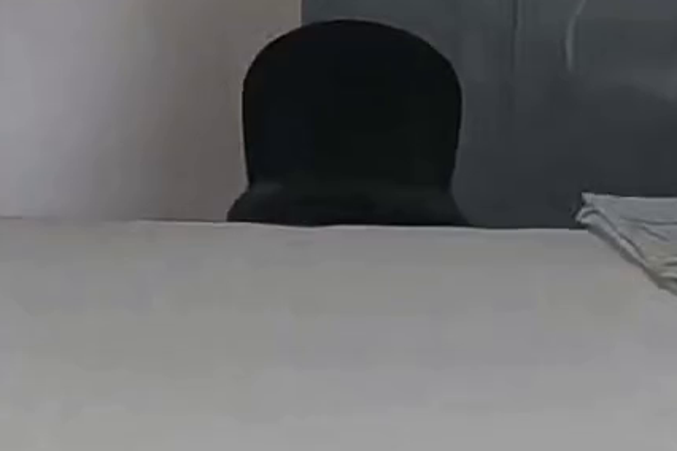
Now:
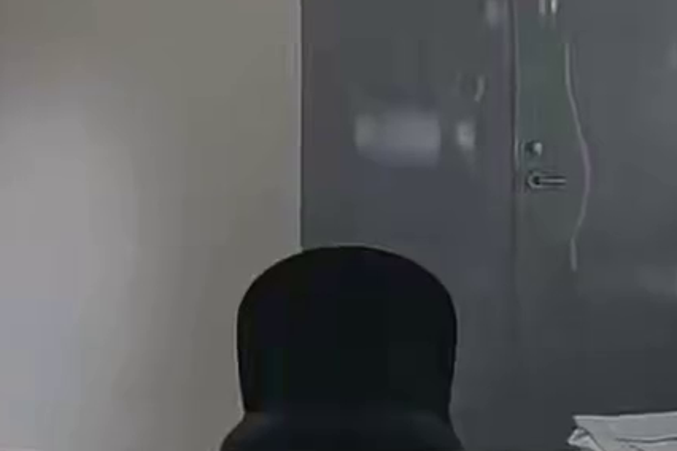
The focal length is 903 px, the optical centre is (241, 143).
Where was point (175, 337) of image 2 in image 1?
[174, 111]
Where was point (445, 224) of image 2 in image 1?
[448, 8]
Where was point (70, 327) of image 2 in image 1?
[70, 102]
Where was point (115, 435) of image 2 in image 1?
[121, 198]
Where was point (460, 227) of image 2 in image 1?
[461, 11]
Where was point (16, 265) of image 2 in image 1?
[15, 40]
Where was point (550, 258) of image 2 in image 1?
[549, 47]
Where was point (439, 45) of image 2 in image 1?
out of view
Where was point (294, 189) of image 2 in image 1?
out of view
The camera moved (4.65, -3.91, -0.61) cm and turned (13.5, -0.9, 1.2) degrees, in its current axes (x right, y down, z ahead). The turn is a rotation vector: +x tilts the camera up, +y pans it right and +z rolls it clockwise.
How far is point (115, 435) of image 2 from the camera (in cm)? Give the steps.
Same point in image 1: (121, 198)
Lens distortion: too large to triangulate
Estimated depth ~ 275.0 cm
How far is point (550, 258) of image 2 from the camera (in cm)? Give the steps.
Same point in image 1: (549, 47)
Lens distortion: too large to triangulate
Estimated depth ~ 286.9 cm
